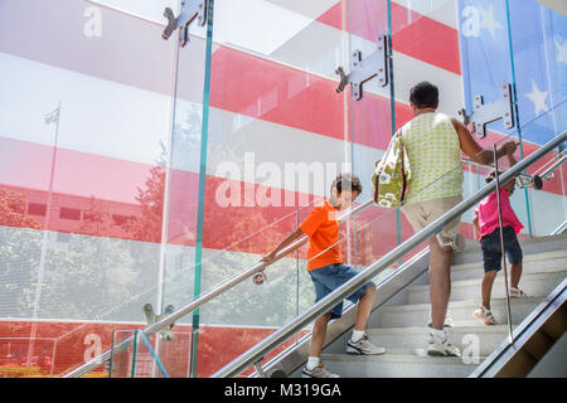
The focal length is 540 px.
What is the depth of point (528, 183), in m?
3.181
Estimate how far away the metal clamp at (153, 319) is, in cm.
345.9
